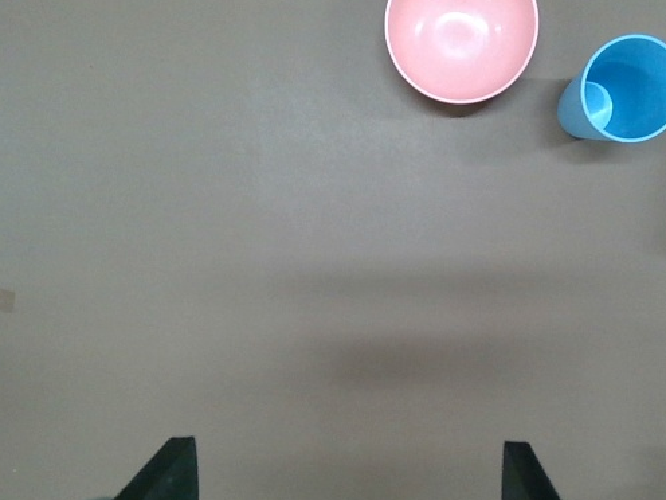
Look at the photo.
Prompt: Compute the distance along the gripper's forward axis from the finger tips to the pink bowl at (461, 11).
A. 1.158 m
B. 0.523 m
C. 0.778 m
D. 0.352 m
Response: D. 0.352 m

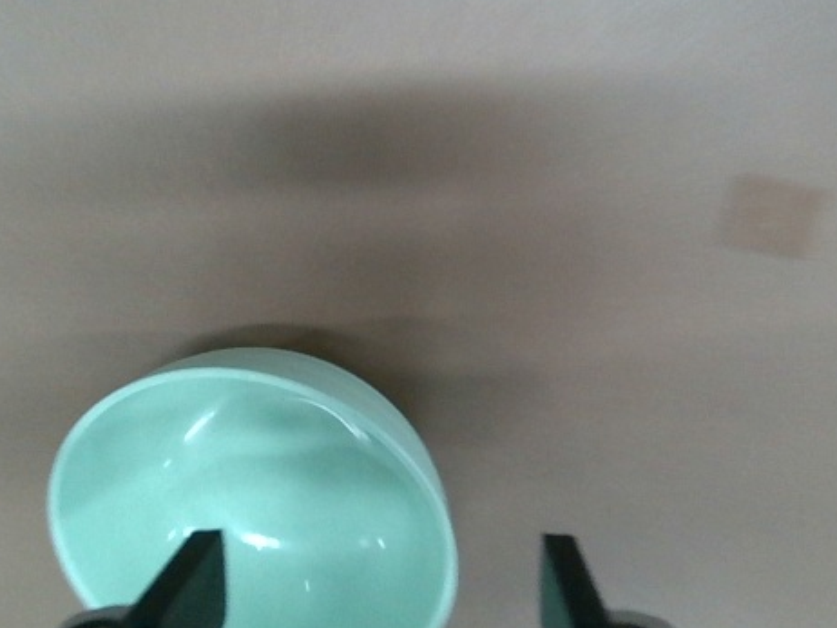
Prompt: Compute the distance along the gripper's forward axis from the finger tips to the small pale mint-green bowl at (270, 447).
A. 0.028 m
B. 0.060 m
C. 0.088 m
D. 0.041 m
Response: C. 0.088 m

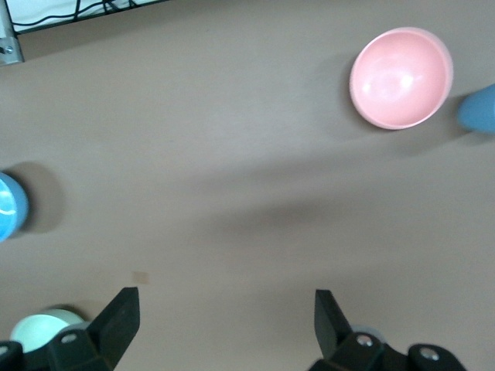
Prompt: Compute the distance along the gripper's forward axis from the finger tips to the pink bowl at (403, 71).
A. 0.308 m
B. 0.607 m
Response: A. 0.308 m

